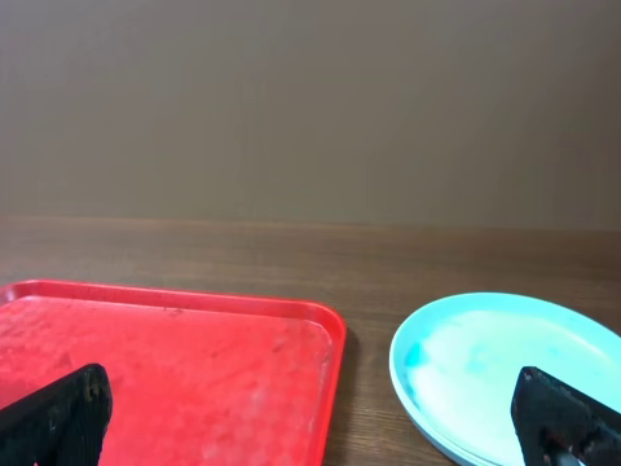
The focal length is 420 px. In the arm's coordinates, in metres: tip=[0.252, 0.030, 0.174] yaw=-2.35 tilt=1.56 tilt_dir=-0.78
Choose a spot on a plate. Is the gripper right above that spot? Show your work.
Plate: pixel (475, 335)
Spot straight below the gripper: below the picture
Error right in the picture ≈ 0.138 m
Error up in the picture ≈ 0.230 m
Picture right, in the arm's axes = (cos(yaw), sin(yaw)) = (cos(-2.35), sin(-2.35)) = (-0.703, -0.711)
Picture up, in the arm's axes = (-sin(yaw), cos(yaw)) = (0.711, -0.703)
Move = error right · picture right + error up · picture up = 0.138 · (-0.703, -0.711) + 0.230 · (0.711, -0.703) = (0.067, -0.260) m
Goal = tip + move = (0.252, 0.030) + (0.067, -0.260) = (0.319, -0.230) m
Length of the move = √(0.067² + (-0.260)²) = 0.268 m
Lined up (within 0.02 m)? 0.268 ≥ 0.02, so no
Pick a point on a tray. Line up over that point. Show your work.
Tray: pixel (221, 361)
Spot straight below the gripper: below the picture
Error right in the picture ≈ -0.088 m
Error up in the picture ≈ 0.216 m
Picture right, in the arm's axes = (cos(yaw), sin(yaw)) = (cos(-2.35), sin(-2.35)) = (-0.703, -0.711)
Picture up, in the arm's axes = (-sin(yaw), cos(yaw)) = (0.711, -0.703)
Move = error right · picture right + error up · picture up = -0.088 · (-0.703, -0.711) + 0.216 · (0.711, -0.703) = (0.215, -0.089) m
Goal = tip + move = (0.252, 0.030) + (0.215, -0.089) = (0.467, -0.059) m
Length of the move = √(0.215² + (-0.089)²) = 0.233 m
Lined up already (within 0.02 m)? 0.233 ≥ 0.02, so no
